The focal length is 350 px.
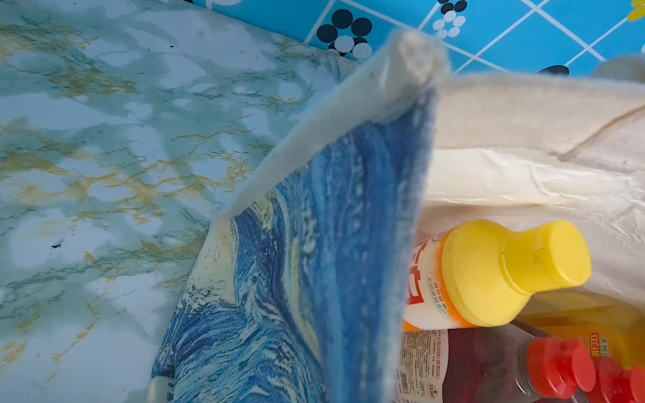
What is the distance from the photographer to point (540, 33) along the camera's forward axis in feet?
1.47

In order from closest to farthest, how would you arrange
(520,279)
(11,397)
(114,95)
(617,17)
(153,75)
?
1. (520,279)
2. (11,397)
3. (114,95)
4. (153,75)
5. (617,17)

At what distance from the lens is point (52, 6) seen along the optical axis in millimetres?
323

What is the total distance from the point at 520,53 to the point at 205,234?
46.4 centimetres

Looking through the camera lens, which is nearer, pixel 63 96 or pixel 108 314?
pixel 108 314

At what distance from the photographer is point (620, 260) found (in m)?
0.21

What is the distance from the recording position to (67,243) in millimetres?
271

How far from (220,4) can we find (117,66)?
12.6 centimetres

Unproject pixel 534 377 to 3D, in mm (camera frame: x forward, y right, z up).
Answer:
(189, 124, -96)

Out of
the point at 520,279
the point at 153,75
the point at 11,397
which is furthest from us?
the point at 153,75

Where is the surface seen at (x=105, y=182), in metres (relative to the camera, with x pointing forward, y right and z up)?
(0.295, -0.173, 0.014)

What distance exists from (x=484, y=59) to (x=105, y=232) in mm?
491

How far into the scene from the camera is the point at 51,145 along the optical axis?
28.8 cm

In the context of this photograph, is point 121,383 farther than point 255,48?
No

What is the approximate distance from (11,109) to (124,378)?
0.21 m

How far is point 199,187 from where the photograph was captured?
325 millimetres

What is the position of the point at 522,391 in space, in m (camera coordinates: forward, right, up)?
(0.197, 0.121, -0.108)

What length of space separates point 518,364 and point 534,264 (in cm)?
8.4

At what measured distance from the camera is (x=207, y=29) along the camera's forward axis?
382mm

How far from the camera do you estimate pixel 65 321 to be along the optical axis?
255 millimetres

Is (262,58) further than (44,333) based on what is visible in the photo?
Yes

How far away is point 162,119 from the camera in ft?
1.09

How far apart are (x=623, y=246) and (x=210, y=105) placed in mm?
350
